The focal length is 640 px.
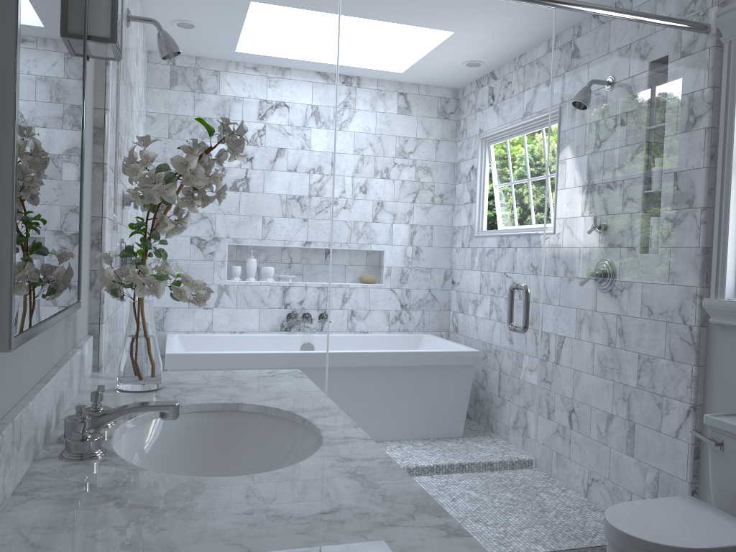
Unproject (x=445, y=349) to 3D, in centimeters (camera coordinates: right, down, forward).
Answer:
(71, 67, 580)

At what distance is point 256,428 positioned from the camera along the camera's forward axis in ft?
5.00

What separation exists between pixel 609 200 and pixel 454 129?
2.12 meters

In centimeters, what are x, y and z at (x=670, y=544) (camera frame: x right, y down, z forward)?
(86, 76, 181)

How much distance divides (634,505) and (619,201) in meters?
4.03

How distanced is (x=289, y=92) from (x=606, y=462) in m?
4.81

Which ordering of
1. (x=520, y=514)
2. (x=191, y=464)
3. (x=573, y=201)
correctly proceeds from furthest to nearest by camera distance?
(x=573, y=201)
(x=520, y=514)
(x=191, y=464)

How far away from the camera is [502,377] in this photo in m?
5.58

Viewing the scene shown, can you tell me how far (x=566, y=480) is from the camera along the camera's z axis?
16.5 ft

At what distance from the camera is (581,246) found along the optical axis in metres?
5.56

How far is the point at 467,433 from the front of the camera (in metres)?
5.48

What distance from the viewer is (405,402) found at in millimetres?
5232

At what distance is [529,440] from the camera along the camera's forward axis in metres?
5.26

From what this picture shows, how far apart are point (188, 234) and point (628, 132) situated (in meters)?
4.30

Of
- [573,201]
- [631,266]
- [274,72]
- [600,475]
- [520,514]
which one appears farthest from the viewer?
[274,72]

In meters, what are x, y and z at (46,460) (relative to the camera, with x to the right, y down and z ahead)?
(-0.55, 0.32, 1.10)

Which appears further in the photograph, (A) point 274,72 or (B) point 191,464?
(A) point 274,72

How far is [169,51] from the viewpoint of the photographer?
5507 mm

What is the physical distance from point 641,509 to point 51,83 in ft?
6.72

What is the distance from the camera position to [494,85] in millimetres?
6942

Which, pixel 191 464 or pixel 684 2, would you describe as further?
pixel 684 2

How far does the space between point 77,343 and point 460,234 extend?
5.22 meters

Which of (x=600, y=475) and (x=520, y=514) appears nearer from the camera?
(x=520, y=514)
